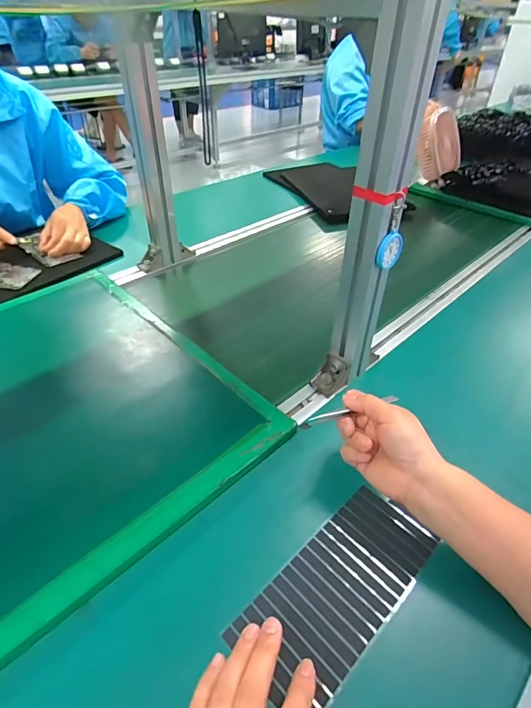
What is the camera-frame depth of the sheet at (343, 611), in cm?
37.6
